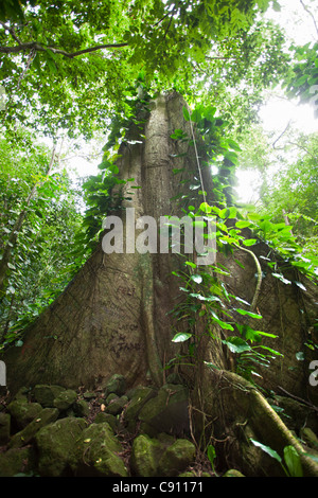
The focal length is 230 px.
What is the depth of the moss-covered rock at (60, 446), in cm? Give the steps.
Endpoints: (64, 417), (64, 476)
Physical span ≈ 34.4 cm
Span in pixels = 476 - 417 = 59 px
Distance = focal length × physical span / span in pixels = 230 × 34.4 / 59 = 134.1 cm
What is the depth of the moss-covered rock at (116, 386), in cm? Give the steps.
Endpoints: (117, 374), (117, 395)
Physical span ≈ 18.5 cm
Span in pixels = 395 - 374 = 21 px
Distance = focal length × physical span / span in pixels = 230 × 18.5 / 21 = 202.6 cm
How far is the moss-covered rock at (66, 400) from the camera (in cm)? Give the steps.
Endpoints: (74, 390), (57, 409)
Physical span ≈ 19.0 cm
Span in pixels = √((74 - 57)² + (409 - 390)²) = 25 px
Distance = focal length × physical span / span in pixels = 230 × 19.0 / 25 = 174.8 cm
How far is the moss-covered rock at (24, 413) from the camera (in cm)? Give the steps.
Endpoints: (14, 423), (38, 403)
Physical span ≈ 22.4 cm
Span in pixels = √((38 - 14)² + (423 - 403)²) = 31 px
Distance = focal length × physical span / span in pixels = 230 × 22.4 / 31 = 166.2 cm
